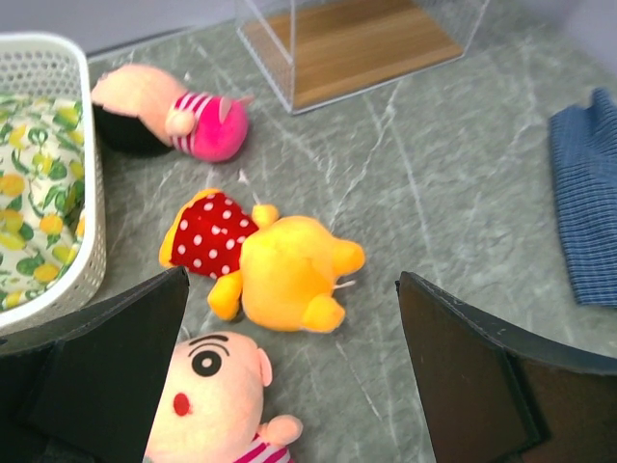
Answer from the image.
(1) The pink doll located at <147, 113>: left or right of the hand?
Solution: Left
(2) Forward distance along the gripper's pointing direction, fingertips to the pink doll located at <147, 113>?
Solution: 27.7 centimetres
